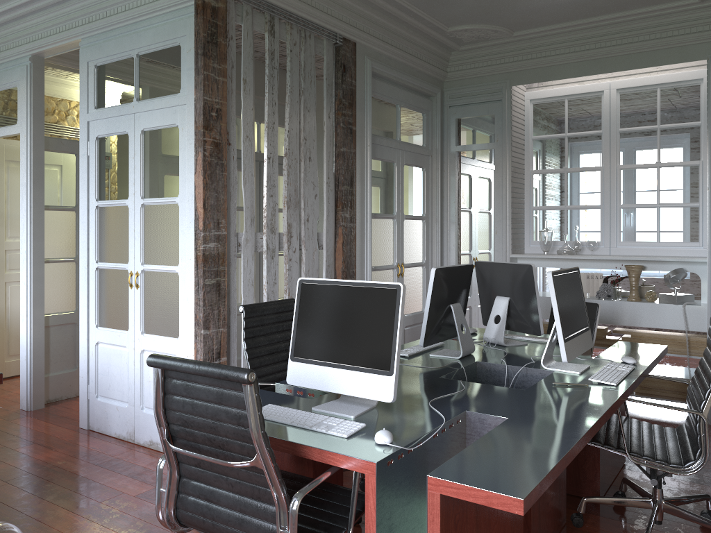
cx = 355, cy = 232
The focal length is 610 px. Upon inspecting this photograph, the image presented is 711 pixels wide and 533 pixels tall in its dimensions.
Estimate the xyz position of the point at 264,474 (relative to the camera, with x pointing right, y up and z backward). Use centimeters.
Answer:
(-25, -67, -171)

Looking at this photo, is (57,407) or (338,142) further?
(57,407)

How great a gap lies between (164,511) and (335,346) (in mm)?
782

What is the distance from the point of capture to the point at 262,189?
5.93 m

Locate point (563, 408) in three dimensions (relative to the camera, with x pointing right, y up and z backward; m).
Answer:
(0.78, -0.66, -2.32)

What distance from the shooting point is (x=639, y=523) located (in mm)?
2948

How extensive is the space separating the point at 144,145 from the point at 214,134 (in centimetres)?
90

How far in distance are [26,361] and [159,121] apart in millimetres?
2340

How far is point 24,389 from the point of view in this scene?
481 centimetres

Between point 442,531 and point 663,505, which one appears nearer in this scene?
point 442,531

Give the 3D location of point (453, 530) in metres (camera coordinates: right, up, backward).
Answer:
(0.28, -0.84, -1.73)

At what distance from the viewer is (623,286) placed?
27.3 ft

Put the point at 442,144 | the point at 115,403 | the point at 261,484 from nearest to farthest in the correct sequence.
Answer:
the point at 261,484 < the point at 115,403 < the point at 442,144

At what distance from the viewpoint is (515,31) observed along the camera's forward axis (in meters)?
4.91

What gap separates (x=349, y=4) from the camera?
421 cm

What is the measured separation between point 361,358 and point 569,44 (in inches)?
148

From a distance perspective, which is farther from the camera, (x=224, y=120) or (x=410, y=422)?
(x=224, y=120)

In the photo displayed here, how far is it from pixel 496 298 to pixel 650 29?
2518 millimetres

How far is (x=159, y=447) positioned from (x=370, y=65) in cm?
303

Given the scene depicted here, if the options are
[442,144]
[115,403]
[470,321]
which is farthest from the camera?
[470,321]

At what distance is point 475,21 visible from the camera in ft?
15.3

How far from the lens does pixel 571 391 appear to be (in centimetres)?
256

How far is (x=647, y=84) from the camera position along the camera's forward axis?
501 centimetres
